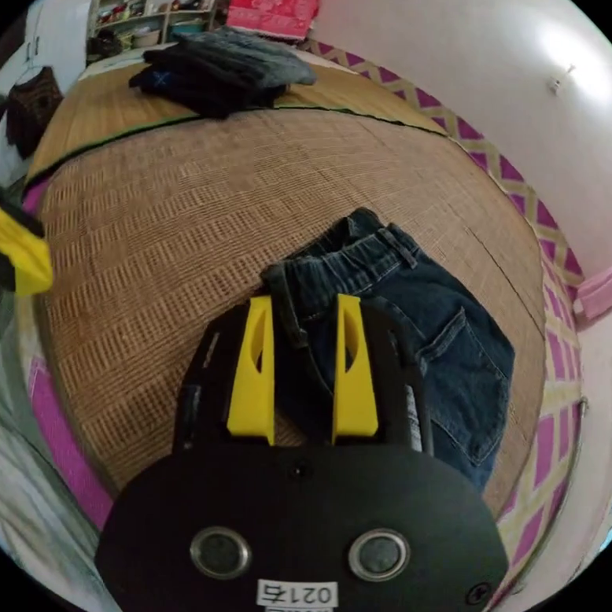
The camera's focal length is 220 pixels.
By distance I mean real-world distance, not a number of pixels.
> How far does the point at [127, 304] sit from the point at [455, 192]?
93.2 cm
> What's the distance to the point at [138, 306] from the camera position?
20.3 cm
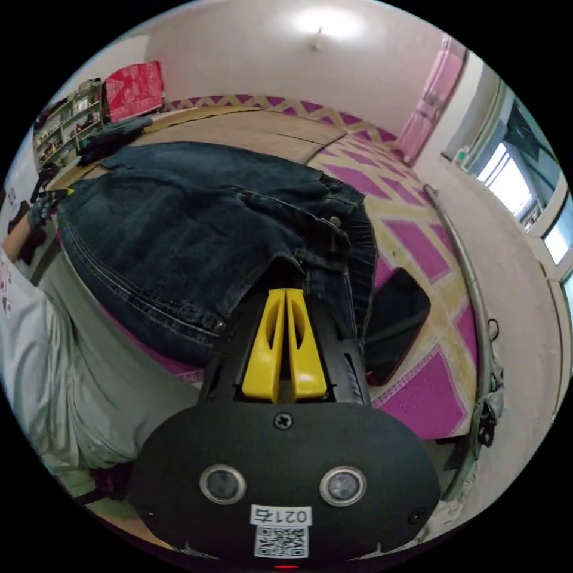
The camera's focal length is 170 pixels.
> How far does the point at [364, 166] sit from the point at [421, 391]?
86.9 cm
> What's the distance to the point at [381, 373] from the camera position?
18.6 cm
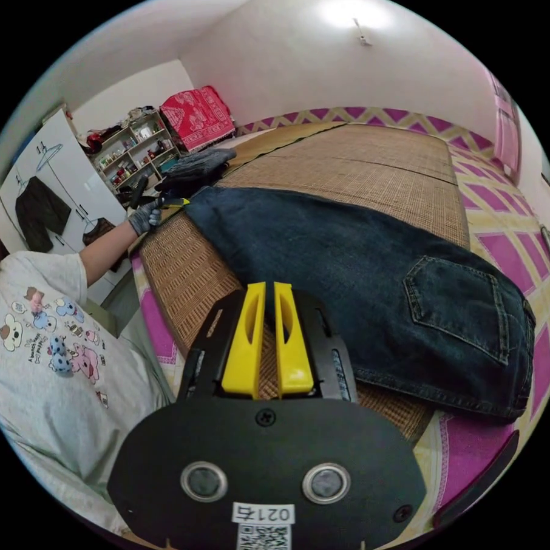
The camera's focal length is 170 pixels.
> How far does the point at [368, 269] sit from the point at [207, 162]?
85.4 cm
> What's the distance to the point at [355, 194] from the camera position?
41.6 cm
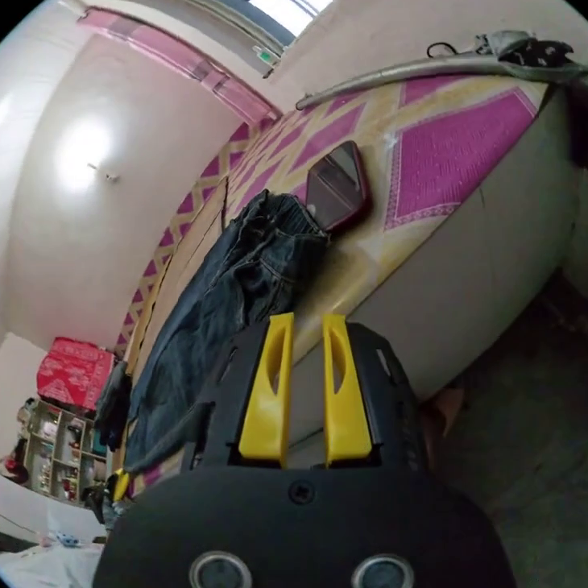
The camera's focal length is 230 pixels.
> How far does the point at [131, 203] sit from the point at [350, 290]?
266.1 cm
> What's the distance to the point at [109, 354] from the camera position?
287.3 cm
